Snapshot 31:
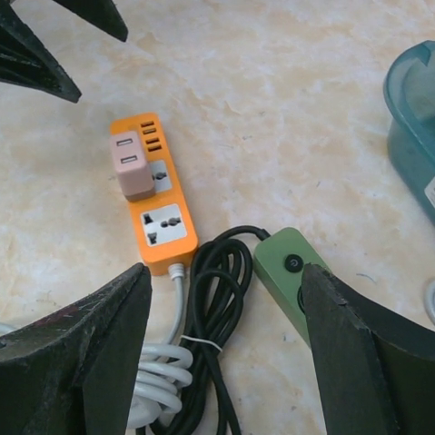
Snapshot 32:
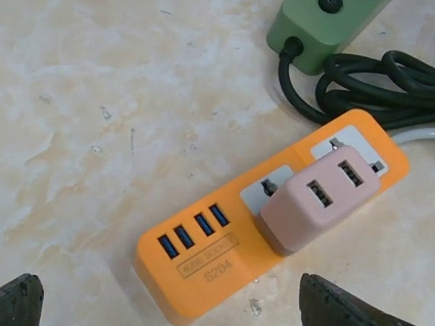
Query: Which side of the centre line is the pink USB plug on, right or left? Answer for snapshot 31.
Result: left
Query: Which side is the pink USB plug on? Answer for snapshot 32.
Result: right
